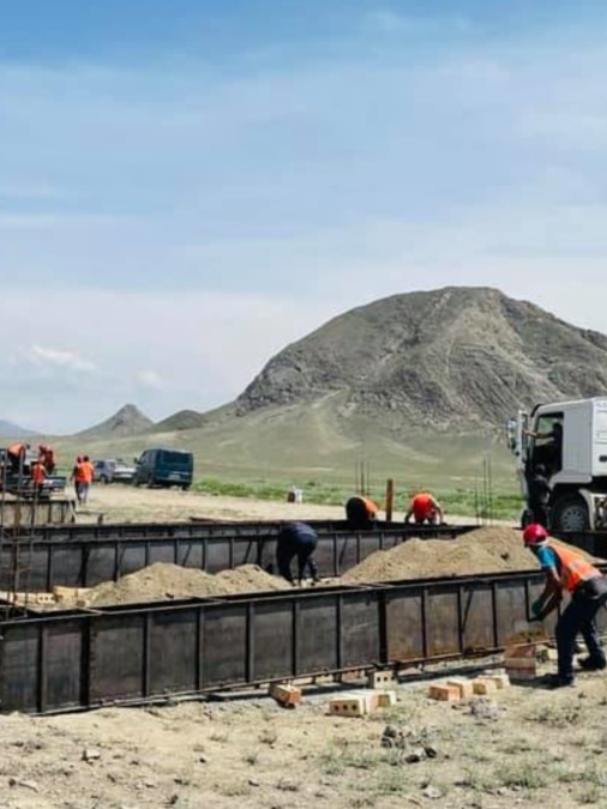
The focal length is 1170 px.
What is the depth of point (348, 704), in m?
9.76
